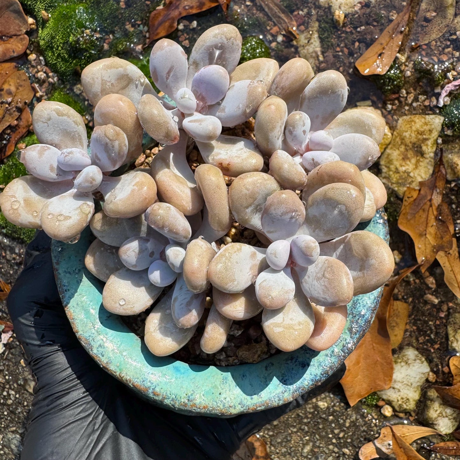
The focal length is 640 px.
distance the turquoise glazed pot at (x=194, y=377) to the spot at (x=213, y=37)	11.0 cm.
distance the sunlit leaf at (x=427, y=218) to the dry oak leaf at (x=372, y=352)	6.5 cm.
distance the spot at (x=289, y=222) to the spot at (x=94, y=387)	12.3 cm.
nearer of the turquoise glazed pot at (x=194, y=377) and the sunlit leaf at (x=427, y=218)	The turquoise glazed pot.
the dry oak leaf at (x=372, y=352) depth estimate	29.2 cm.
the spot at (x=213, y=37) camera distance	19.7 cm.
